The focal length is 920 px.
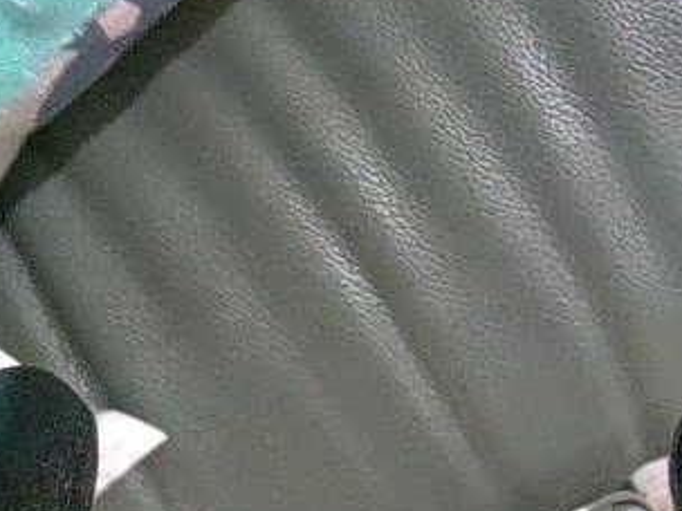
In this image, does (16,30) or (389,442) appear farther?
(389,442)

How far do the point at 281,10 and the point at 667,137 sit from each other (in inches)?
3.10

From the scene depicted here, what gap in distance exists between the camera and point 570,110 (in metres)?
0.18

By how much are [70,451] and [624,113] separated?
5.02 inches

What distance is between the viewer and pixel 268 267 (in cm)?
18.6

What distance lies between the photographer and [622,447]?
0.20m

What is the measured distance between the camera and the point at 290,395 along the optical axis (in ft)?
0.61

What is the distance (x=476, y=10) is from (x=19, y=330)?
0.378 feet

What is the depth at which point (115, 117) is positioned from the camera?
0.624 ft

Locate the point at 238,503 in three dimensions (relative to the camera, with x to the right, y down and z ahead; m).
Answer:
(-0.022, 0.054, 0.191)

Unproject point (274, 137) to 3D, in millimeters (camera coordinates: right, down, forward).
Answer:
(-13, -23, 184)

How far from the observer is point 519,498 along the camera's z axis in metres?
0.20

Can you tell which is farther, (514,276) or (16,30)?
(514,276)

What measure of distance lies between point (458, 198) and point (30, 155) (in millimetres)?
91

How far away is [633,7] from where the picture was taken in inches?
6.86

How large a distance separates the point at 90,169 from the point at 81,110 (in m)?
0.01

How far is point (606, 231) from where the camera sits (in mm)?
180

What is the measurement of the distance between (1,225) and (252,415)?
0.07 metres

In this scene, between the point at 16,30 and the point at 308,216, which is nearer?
the point at 16,30

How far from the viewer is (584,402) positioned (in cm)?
18.9

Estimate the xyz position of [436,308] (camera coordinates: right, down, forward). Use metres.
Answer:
(0.019, 0.011, 0.183)
